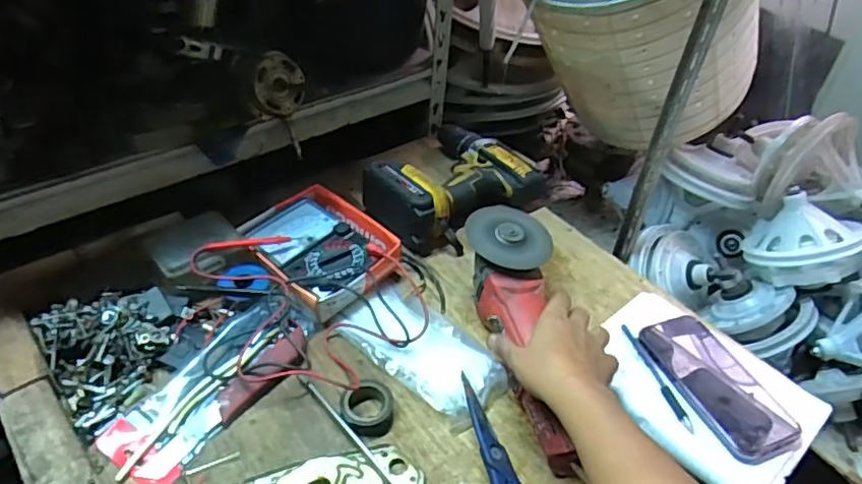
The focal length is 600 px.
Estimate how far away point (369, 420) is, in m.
0.567
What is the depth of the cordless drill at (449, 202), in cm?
82.0
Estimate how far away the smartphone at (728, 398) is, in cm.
61.7
